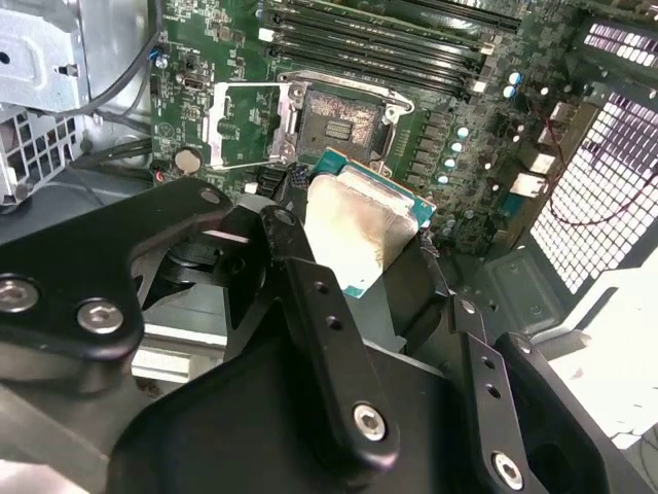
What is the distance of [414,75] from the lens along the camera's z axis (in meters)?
0.290

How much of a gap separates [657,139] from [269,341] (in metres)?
0.249

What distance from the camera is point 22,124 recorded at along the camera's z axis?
0.262 metres

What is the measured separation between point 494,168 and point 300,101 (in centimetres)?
16.4

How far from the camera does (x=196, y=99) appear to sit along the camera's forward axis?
0.999ft

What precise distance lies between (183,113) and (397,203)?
23.0 centimetres

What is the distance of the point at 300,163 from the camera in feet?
1.084

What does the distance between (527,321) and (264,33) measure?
0.837 feet

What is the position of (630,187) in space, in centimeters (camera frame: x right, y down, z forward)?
(17.3, -3.3, 23.0)

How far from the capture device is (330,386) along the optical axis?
0.064m

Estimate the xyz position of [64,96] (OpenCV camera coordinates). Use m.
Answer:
(-0.146, -0.083, 0.224)

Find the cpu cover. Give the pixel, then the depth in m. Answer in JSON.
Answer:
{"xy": [245, 128], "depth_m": 0.316}

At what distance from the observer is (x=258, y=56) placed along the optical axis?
0.286 metres

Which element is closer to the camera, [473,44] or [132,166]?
[473,44]

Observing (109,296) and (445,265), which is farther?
(445,265)

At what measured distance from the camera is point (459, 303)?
11.7 cm

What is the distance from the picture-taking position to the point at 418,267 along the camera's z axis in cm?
13.6

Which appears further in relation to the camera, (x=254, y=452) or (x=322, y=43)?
(x=322, y=43)
